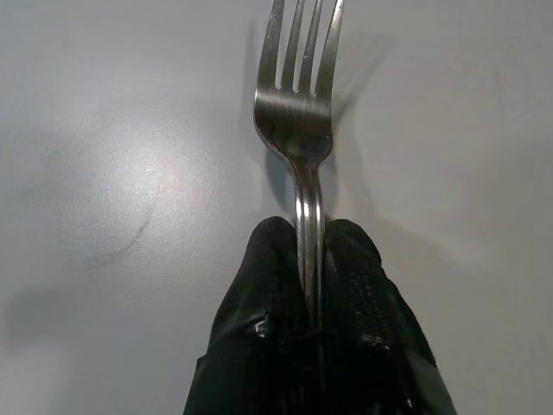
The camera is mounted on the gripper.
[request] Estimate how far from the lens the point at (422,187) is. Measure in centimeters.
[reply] approx. 11.2 centimeters
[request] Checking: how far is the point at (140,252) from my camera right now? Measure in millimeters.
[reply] approx. 103 millimeters
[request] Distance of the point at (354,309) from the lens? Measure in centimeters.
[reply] approx. 7.3 centimeters
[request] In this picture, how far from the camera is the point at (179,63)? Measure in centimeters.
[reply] approx. 12.0 centimeters
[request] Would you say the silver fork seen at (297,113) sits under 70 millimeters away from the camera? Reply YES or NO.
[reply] NO
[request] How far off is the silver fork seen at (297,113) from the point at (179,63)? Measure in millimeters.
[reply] approx. 46 millimeters
